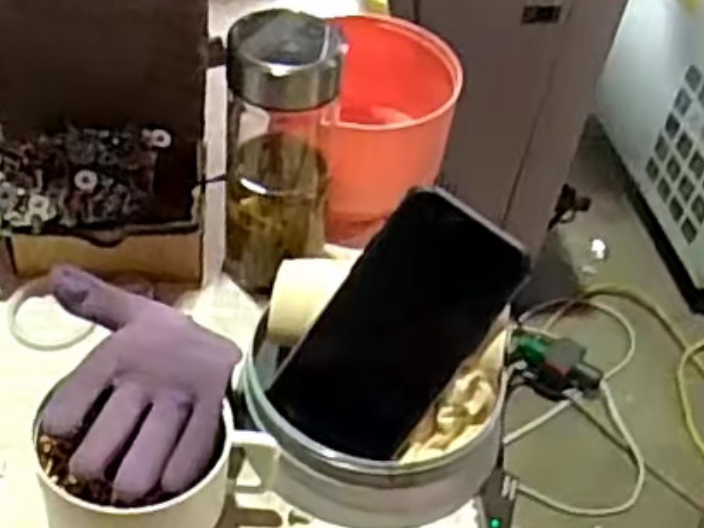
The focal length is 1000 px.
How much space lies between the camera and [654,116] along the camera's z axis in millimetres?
1791

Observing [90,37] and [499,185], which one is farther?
[499,185]

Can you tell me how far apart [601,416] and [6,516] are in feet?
3.710

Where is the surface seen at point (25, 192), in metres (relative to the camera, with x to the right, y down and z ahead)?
(-0.216, -0.047, 0.648)

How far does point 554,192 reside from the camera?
4.909ft

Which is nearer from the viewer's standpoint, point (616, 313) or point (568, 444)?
point (568, 444)

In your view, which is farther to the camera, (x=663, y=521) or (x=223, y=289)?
(x=663, y=521)

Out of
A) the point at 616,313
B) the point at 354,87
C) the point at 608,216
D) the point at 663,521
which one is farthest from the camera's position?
the point at 608,216

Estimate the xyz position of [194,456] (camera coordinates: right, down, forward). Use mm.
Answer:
(-86, 105, 543)

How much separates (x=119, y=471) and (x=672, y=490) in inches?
43.33

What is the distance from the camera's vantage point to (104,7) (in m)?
0.673

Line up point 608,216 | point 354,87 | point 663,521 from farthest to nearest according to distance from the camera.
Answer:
point 608,216 → point 663,521 → point 354,87

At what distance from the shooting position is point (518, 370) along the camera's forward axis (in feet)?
5.173

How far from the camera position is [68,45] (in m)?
0.683

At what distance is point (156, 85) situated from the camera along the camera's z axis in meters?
0.702

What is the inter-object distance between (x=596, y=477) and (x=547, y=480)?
70mm

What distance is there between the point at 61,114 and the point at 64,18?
0.228 ft

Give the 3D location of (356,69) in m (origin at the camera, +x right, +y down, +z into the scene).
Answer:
(0.003, -0.159, 0.820)

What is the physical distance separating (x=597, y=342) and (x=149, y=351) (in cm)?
119.4

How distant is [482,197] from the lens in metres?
1.451

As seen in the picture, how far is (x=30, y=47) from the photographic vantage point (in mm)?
681

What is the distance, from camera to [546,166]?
4.733 ft

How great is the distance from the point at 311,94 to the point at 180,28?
130 mm
